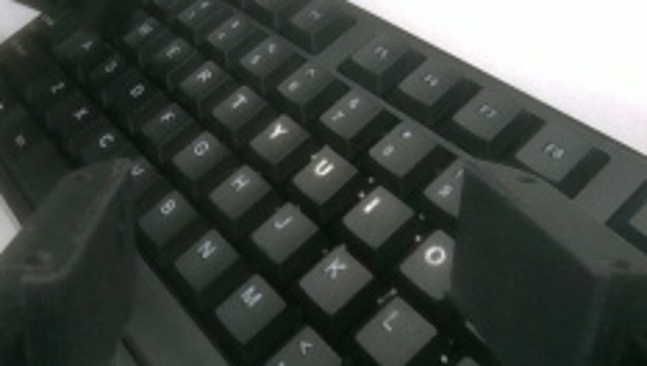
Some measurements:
Input: Looking at this photo, would you say the surface at (106, 267) is nearer to the camera than the surface at (48, 178)?
[a] Yes [b] No
Output: [a]
Input: Does the surface at (95, 103) fall at a range of less than 10 centimetres from the camera?
[a] Yes [b] No
Output: [b]
Input: Estimate the distance from the camera to the surface at (287, 145).
[a] 33.0 centimetres [b] 64.1 centimetres [c] 17.0 centimetres
Output: [c]
Input: Give me the range from the camera to the surface at (312, 176).
[a] 16.3 centimetres [b] 10.4 centimetres
Output: [a]
Input: What depth would a depth sensor at the camera report for the surface at (251, 159)?
[a] 29.8 centimetres [b] 17.4 centimetres [c] 5.9 centimetres [d] 10.2 centimetres
Output: [b]
